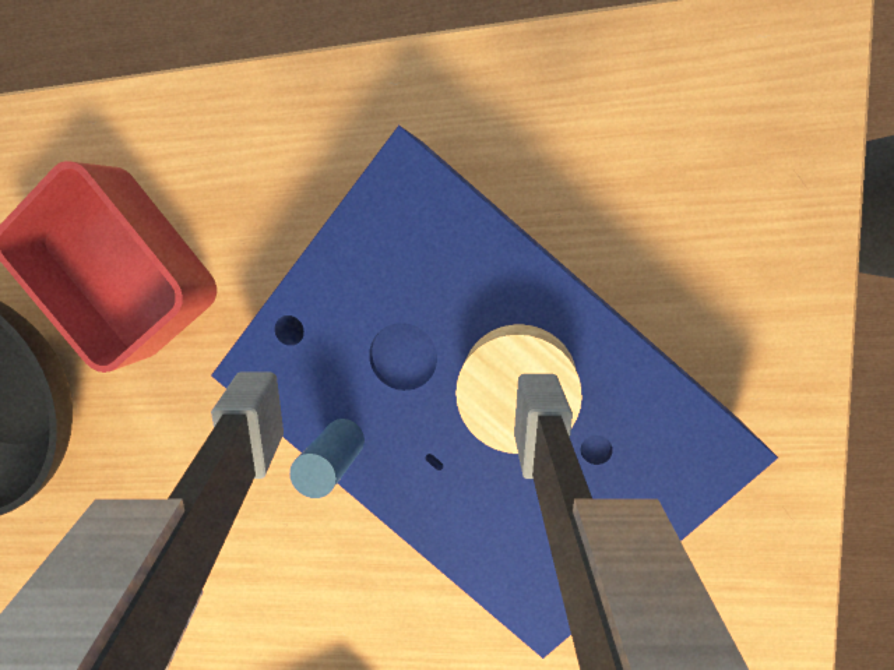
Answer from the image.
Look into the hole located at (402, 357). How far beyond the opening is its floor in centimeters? Approximately 0.5 centimeters.
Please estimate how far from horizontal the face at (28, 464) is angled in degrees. Approximately 40°.
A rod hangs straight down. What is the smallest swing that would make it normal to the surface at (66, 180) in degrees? Approximately 90°.
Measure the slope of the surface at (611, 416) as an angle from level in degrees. Approximately 0°.
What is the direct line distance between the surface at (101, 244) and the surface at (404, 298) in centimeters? Approximately 17.2 centimeters.
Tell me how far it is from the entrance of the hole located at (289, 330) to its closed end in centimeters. Approximately 2.0 centimeters.
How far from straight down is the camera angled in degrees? Approximately 15°.
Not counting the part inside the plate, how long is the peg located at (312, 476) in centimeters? Approximately 3.6 centimeters.
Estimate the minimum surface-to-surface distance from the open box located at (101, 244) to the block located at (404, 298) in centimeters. Approximately 3.4 centimeters.
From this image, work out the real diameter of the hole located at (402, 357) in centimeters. Approximately 2.8 centimeters.
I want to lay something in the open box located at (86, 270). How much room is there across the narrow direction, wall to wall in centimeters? Approximately 5.9 centimeters.
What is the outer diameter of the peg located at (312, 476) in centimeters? Approximately 1.7 centimeters.
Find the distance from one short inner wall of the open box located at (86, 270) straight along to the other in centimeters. Approximately 7.8 centimeters.
